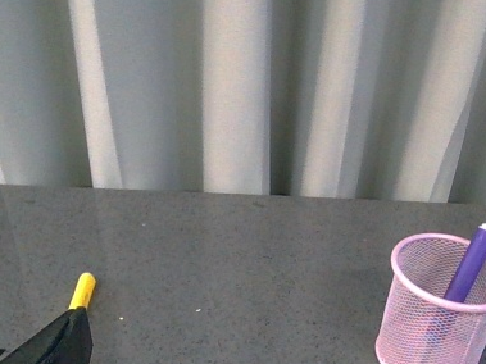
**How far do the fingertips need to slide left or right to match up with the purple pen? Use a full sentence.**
The side-to-side move that centers the gripper on the purple pen is 6.8 inches right.

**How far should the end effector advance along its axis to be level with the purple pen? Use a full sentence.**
The purple pen lies ahead of the gripper tips, along the gripper axis, by 9.8 inches.

